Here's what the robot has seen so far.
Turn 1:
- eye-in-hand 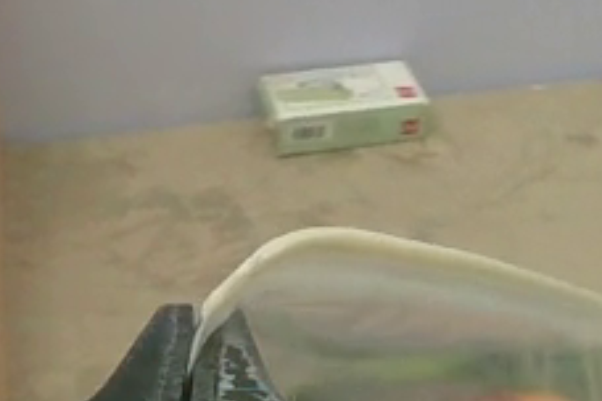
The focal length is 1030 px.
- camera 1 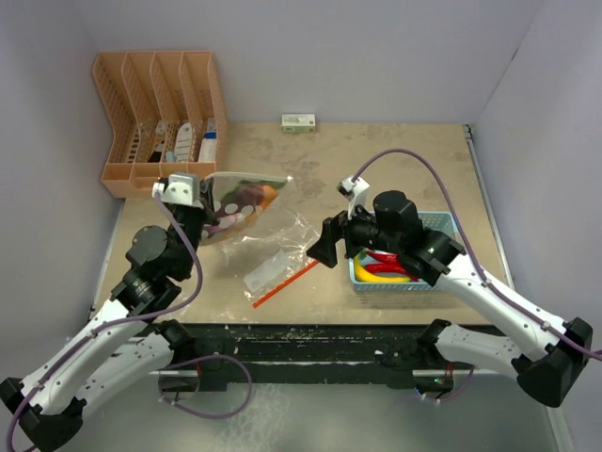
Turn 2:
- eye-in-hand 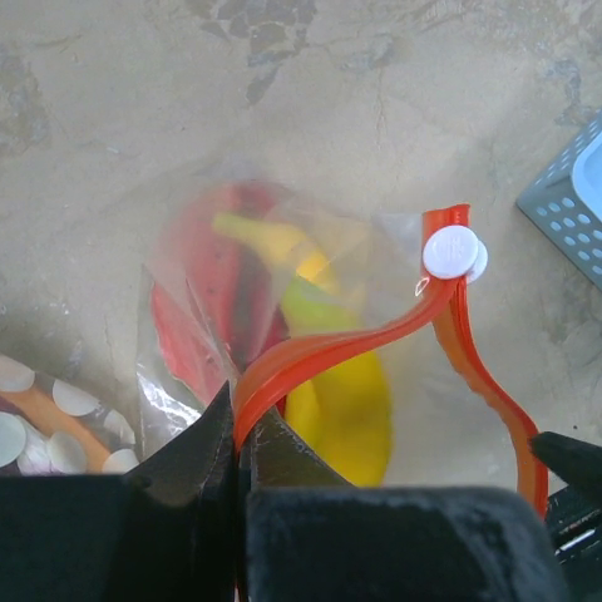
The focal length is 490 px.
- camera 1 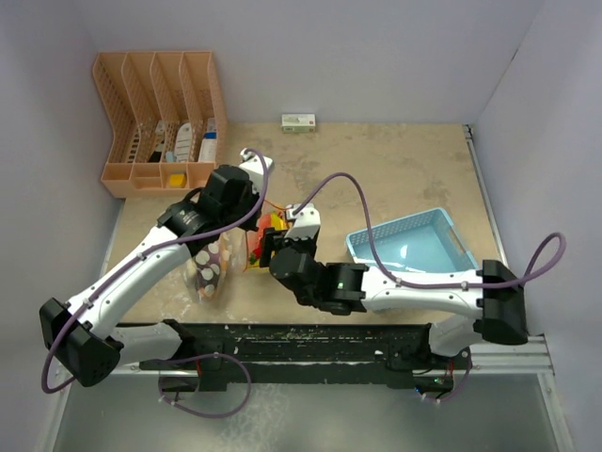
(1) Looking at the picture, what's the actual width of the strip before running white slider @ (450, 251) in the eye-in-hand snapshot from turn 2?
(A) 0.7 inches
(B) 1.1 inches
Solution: (A)
